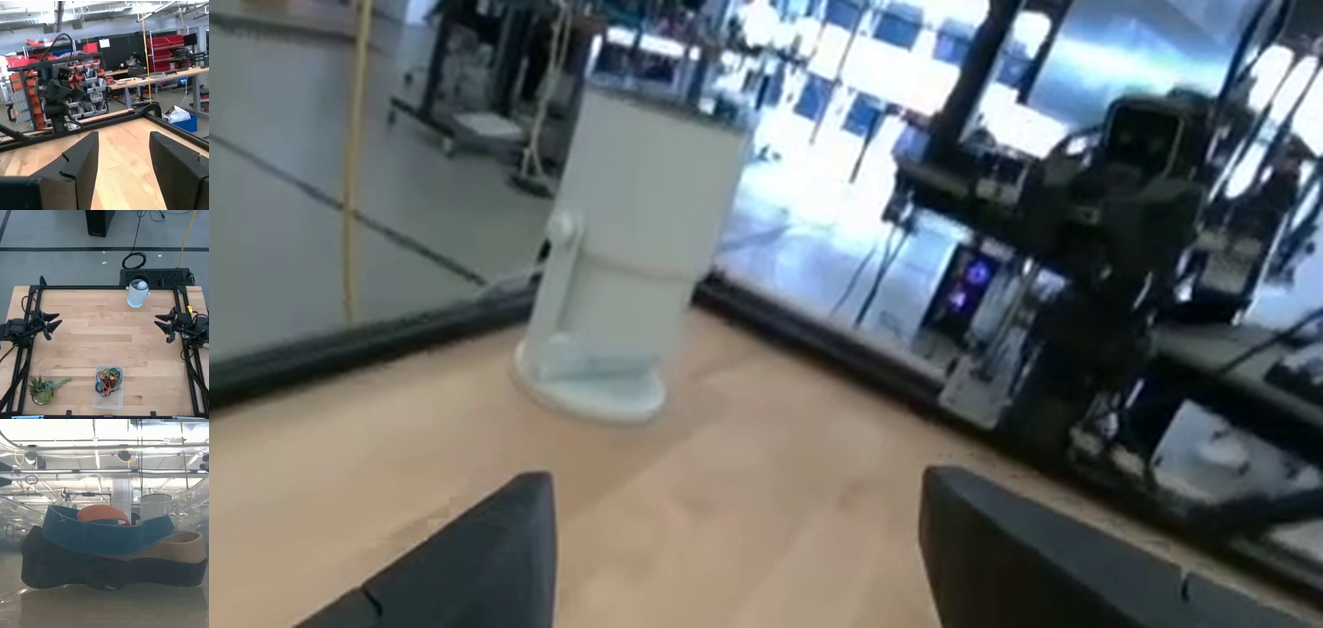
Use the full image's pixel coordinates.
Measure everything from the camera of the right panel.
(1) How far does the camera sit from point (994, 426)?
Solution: 77 cm
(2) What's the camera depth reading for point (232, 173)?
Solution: 309 cm
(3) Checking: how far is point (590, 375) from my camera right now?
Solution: 56 cm
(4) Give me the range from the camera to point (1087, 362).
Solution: 73 cm
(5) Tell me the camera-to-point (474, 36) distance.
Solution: 467 cm
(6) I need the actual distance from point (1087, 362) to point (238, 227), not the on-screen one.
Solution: 277 cm
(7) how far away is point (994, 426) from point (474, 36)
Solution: 457 cm
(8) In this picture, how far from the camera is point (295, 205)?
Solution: 304 cm
